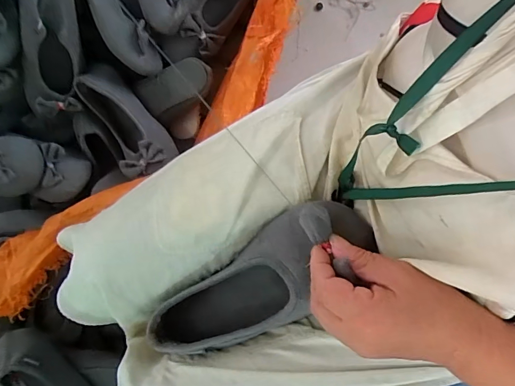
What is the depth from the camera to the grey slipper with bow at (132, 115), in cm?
64.5
